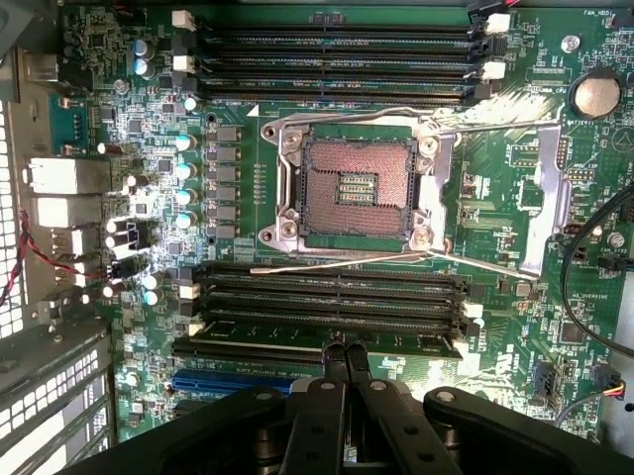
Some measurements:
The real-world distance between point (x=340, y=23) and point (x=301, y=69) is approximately 0.029 metres.
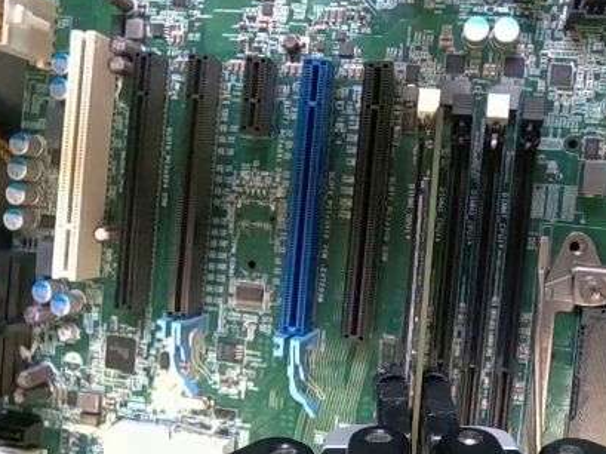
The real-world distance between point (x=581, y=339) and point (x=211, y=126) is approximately 0.141 metres.
